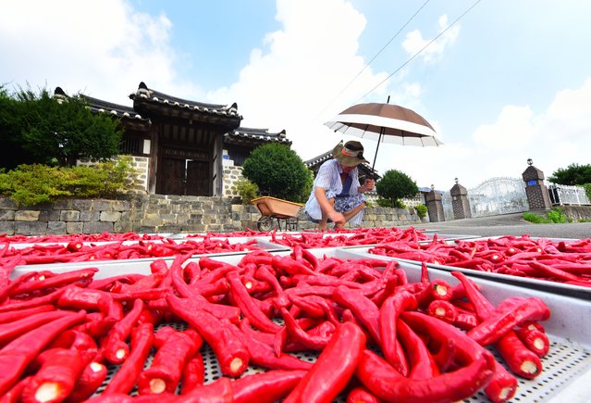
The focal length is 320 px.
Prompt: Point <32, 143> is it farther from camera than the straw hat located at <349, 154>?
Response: Yes

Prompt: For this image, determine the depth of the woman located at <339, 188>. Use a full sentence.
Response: Along the camera's viewing axis, the woman located at <339, 188> is 9.4 ft out.

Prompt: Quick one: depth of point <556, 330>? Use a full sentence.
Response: Along the camera's viewing axis, point <556, 330> is 2.9 ft out.

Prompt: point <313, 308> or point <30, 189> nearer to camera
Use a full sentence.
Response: Between point <313, 308> and point <30, 189>, the one closer to the camera is point <313, 308>.

